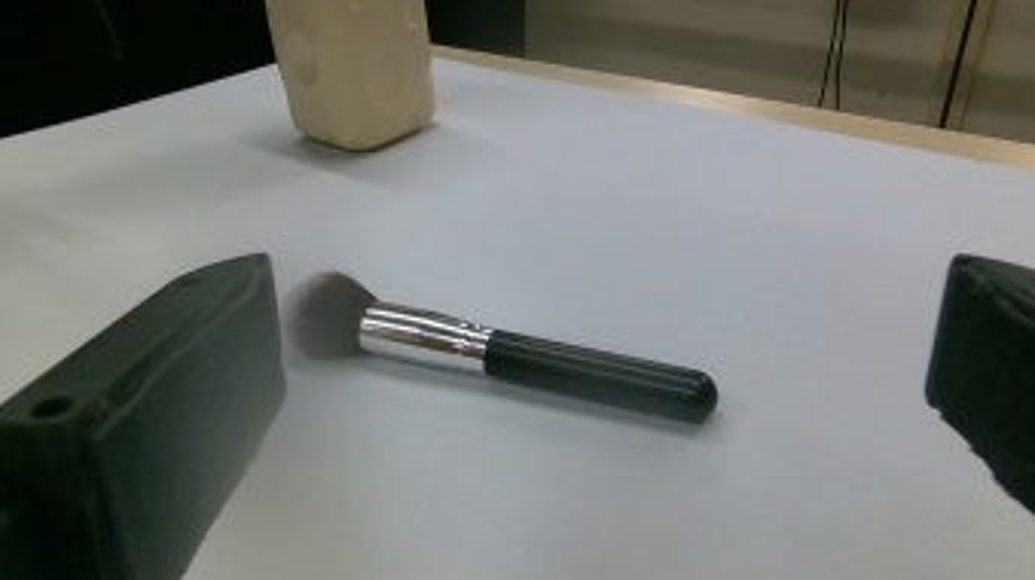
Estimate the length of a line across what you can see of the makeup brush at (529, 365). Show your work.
True span ≈ 14.8 cm
Endpoints: (313, 306), (707, 415)
Apparent span = √((707 − 313)² + (415 − 306)²) = 409 px
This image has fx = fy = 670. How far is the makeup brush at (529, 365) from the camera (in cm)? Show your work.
Depth = focal length × true span ÷ apparent span = 670 × 14.8 ÷ 409 = 24.2 cm
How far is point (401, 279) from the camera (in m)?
0.30
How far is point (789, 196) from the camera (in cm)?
35.5
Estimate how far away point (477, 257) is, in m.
0.32
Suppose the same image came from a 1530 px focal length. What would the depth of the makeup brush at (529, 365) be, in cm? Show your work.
Depth = focal length × true span ÷ apparent span = 1530 × 14.8 ÷ 409 = 55.4 cm
